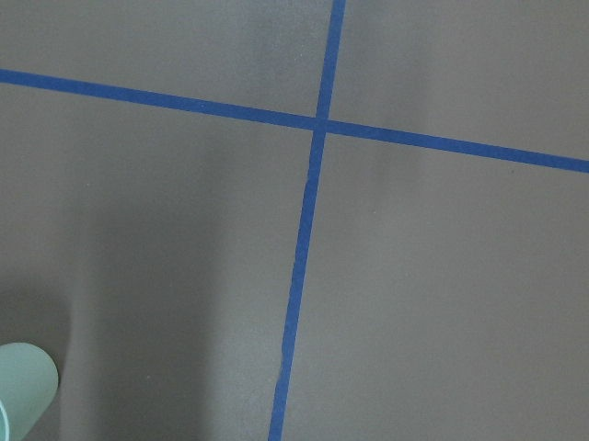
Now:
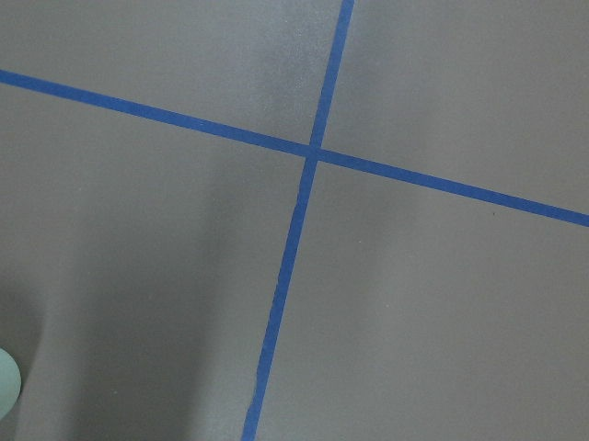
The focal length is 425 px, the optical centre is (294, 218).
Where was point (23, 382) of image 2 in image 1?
[60, 374]
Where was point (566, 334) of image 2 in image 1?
[586, 288]
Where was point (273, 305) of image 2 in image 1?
[292, 282]
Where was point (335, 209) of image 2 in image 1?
[347, 182]
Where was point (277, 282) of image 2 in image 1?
[294, 260]
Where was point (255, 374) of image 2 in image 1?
[280, 349]
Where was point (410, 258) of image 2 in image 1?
[427, 225]
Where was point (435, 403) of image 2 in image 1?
[458, 363]
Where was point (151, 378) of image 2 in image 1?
[181, 361]
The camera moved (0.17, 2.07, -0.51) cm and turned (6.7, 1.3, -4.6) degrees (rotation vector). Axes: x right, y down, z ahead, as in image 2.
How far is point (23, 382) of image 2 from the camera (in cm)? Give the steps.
Same point in image 1: (60, 374)
Lens distortion: small
With the camera's turn undone = (60, 374) rotated by (-6.7, -1.3, 4.6) degrees = (21, 414)
Shift in y = 414 - 382 = 32 px
Pixels from centre = 414 - 218 = 196 px
Depth = (focal length × move down - pixels from centre × move ahead) / shift = (425 × 2.07 - 196 × (-0.51)) / 32 = (879.75 - (-99.96)) / 32 = 979.71 / 32 = 30.6 cm
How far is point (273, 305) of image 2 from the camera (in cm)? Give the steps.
Same point in image 1: (292, 282)
Lens distortion: small
With the camera's turn undone = (292, 282) rotated by (-6.7, -1.3, 4.6) degrees = (275, 333)
Shift in y = 333 - 305 = 28 px
Pixels from centre = 333 - 218 = 115 px
Depth = (focal length × move down - pixels from centre × move ahead) / shift = (425 × 2.07 - 115 × (-0.51)) / 28 = (879.75 - (-58.65)) / 28 = 938.4 / 28 = 33.5 cm
